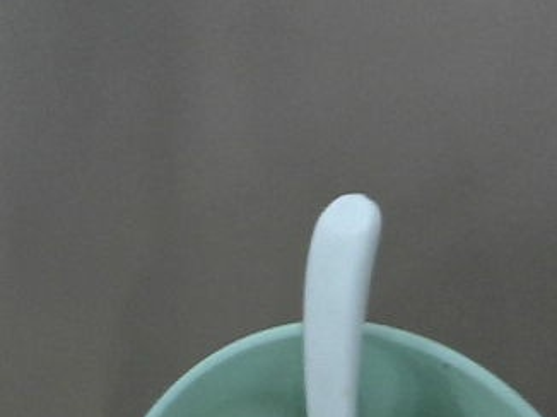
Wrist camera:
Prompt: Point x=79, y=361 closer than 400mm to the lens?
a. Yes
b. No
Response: a

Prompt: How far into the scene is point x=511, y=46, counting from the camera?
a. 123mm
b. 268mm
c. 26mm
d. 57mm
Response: b

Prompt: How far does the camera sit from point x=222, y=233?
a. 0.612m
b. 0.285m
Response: b

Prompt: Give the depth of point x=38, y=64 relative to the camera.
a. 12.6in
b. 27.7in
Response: a

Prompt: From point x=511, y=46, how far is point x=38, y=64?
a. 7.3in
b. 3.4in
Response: a

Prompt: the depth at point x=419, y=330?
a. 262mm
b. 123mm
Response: a

